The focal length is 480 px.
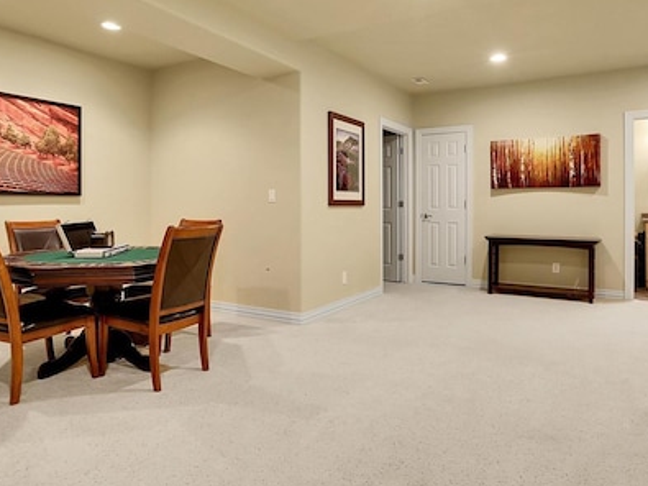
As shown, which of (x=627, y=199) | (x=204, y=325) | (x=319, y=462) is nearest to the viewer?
(x=319, y=462)

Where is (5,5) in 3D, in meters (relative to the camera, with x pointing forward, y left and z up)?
(3.19, 2.22, 1.65)

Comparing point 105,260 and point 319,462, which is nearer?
point 319,462

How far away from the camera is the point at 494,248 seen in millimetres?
5682

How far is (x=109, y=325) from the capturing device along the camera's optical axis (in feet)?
9.22

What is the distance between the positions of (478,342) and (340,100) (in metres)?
2.56

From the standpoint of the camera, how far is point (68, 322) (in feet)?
8.73

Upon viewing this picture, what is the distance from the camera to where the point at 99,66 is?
447 cm

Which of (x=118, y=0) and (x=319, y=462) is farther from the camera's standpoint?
(x=118, y=0)

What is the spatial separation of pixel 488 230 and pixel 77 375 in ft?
15.6

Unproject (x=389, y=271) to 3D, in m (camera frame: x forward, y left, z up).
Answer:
(6.60, -0.87, -0.37)

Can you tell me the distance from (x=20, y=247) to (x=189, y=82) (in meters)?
2.26

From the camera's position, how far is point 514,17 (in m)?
3.71

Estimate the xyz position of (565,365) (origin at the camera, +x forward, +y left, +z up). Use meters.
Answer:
(3.16, -1.51, -0.76)

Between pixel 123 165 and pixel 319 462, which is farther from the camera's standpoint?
pixel 123 165

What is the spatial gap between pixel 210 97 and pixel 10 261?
2.55 m

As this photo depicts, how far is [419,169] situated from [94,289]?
14.9ft

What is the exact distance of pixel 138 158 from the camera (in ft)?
16.2

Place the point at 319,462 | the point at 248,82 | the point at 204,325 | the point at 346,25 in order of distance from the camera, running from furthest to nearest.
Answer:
the point at 248,82 > the point at 346,25 > the point at 204,325 > the point at 319,462

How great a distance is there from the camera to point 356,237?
5.10 meters

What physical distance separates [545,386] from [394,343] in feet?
3.61

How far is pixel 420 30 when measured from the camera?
396 centimetres

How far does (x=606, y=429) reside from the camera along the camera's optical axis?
2.27m
